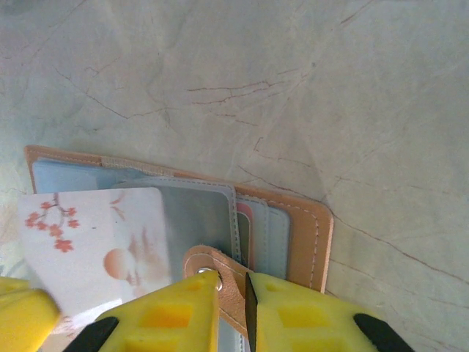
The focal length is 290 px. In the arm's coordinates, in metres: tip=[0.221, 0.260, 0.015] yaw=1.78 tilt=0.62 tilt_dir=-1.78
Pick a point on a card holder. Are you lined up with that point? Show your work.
Card holder: at (307, 235)
Going straight down, the gripper lands at: (235, 285)
Offset right in the picture ~ 0.021 m
Offset up in the picture ~ 0.020 m
Picture right, in the arm's axes = (cos(yaw), sin(yaw)) = (cos(1.78), sin(1.78)) = (-0.208, 0.978)
Picture up, in the arm's axes = (-sin(yaw), cos(yaw)) = (-0.978, -0.208)
Move = offset right * picture right + offset up * picture up = 0.021 * (-0.208, 0.978) + 0.020 * (-0.978, -0.208) = (-0.024, 0.016) m
New position = tip + move = (0.221, 0.260) + (-0.024, 0.016) = (0.197, 0.276) m
Distance to move = sqrt((-0.024)**2 + 0.016**2) = 0.029 m
Lined up (within 0.02 m)? 0.029 >= 0.02, so no
